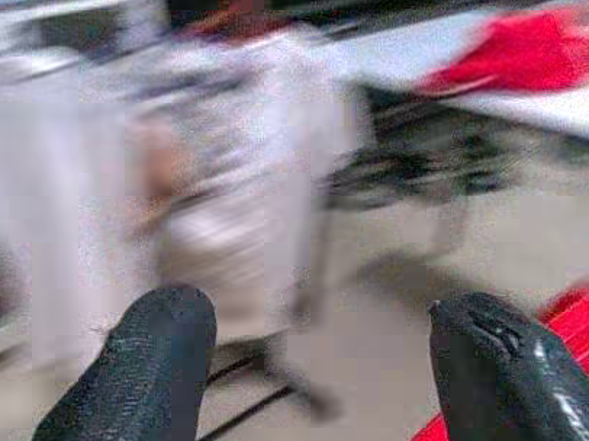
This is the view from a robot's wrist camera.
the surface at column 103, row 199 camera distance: 33.9 inches
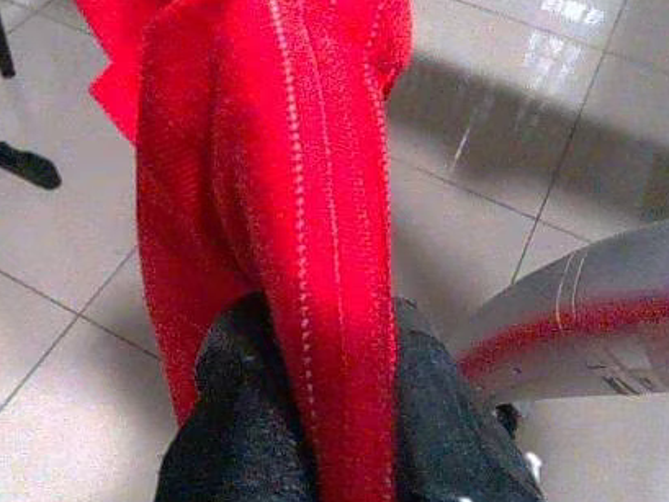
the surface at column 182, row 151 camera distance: 3.6 inches
